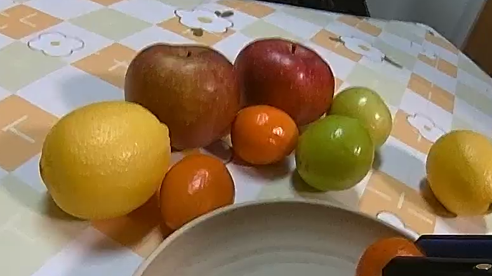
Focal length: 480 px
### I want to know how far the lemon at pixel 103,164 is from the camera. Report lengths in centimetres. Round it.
It's roughly 20 cm from the lens.

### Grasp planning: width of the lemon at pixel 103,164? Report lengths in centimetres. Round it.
About 6 cm.

